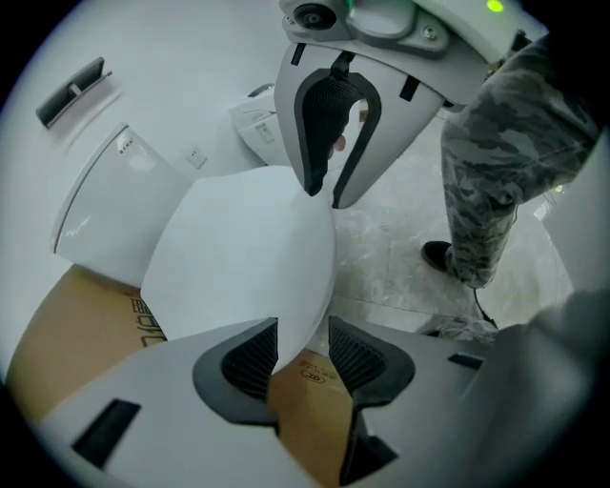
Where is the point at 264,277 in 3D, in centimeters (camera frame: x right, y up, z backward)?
(-4.6, -3.8, -16.1)

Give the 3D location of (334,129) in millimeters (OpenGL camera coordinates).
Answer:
(25, 100, -104)

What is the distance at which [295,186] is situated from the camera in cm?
19.5

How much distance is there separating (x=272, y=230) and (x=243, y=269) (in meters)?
0.063

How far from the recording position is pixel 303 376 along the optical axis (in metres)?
0.265

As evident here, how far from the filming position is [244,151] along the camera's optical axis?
76.4 centimetres

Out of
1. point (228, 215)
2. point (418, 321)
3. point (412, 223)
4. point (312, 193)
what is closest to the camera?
point (312, 193)

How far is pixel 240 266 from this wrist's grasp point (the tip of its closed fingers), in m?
0.119

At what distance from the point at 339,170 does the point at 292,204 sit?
733mm

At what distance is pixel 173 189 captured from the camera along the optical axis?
30.2 centimetres

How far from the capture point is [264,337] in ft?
0.281

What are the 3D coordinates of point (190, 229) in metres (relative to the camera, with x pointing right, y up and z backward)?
(-0.239, 0.033, -0.255)

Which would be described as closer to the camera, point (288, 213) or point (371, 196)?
point (288, 213)

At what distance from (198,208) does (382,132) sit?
1.150 ft

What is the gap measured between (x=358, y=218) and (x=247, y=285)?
565 mm

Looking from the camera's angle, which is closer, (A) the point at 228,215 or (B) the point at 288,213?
(B) the point at 288,213

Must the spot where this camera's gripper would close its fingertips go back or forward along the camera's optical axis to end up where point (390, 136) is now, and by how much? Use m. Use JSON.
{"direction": "back", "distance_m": 0.055}

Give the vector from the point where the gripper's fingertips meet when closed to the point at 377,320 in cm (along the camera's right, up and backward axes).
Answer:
(24.2, -20.5, -31.8)

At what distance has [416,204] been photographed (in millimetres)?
531

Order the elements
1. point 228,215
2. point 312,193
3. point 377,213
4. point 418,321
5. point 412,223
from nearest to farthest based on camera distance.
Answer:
point 312,193 < point 228,215 < point 418,321 < point 412,223 < point 377,213

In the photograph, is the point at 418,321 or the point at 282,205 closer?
the point at 282,205

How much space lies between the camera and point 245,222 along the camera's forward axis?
0.208 metres

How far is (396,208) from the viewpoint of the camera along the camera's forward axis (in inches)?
22.03

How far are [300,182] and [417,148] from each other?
3.356 ft

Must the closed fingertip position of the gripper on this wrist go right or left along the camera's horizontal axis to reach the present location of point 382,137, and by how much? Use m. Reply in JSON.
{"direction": "right", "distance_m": 0.031}

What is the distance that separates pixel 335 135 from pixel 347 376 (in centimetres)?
19.0

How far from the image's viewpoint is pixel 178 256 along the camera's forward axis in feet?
0.766
